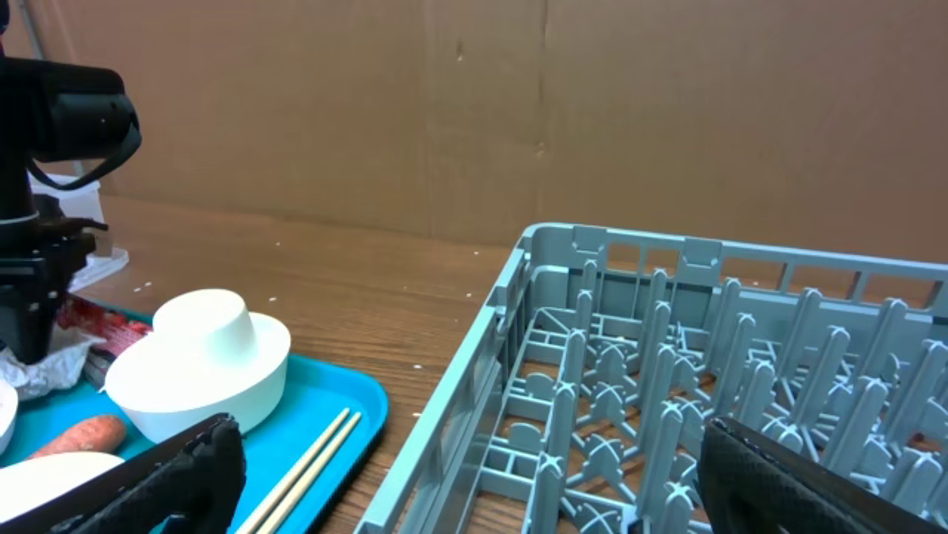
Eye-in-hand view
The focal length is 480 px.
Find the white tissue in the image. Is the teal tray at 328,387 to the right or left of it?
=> Right.
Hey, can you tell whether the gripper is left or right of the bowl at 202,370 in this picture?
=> Right.
